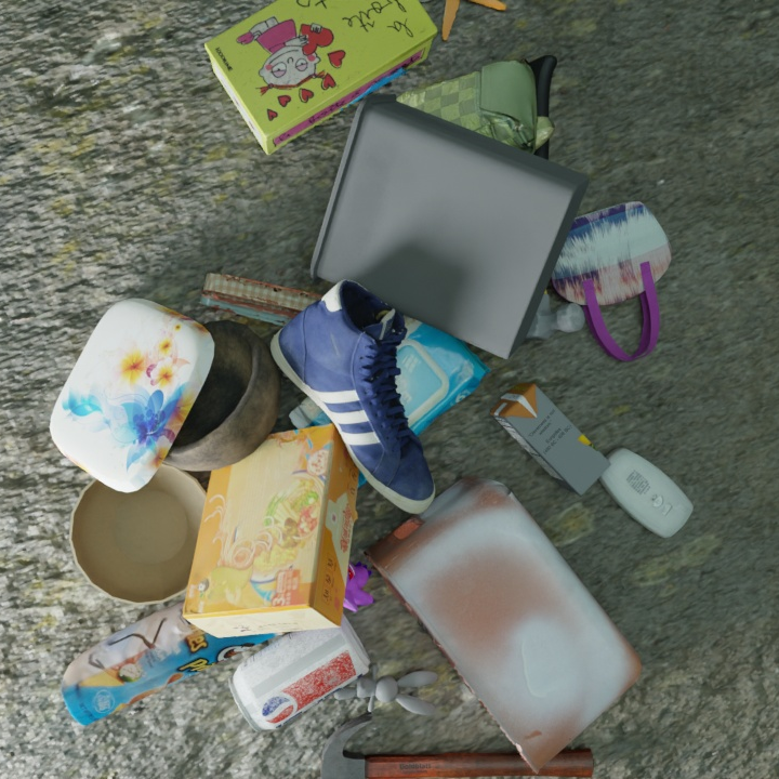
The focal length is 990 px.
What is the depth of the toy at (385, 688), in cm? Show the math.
Opposite edges: (332, 698), (432, 704)
True size parallel to the image plane ≈ 10.9 cm
Size in pixels = √((432 - 332)² + (704 - 698)²) = 100 px
Depth = focal length · true size / size in pixels = 990 · 10.9 / 100 = 107.9 cm
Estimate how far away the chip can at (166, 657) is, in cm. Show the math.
Opposite edges: (80, 723), (270, 634)
True size parallel to the image plane ≈ 22.1 cm
Size in pixels = √((270 - 80)² + (723 - 634)²) = 210 px
Depth = focal length · true size / size in pixels = 990 · 22.1 / 210 = 104.2 cm
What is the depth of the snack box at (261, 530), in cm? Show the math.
Opposite edges: (276, 432), (276, 634)
True size parallel to the image plane ≈ 20.2 cm
Size in pixels = 634 - 432 = 202 px
Depth = focal length · true size / size in pixels = 990 · 20.2 / 202 = 99.0 cm
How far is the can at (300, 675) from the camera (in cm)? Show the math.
Opposite edges: (238, 707), (356, 633)
True size parallel to the image plane ≈ 14.7 cm
Size in pixels = √((356 - 238)² + (707 - 633)²) = 139 px
Depth = focal length · true size / size in pixels = 990 · 14.7 / 139 = 104.7 cm
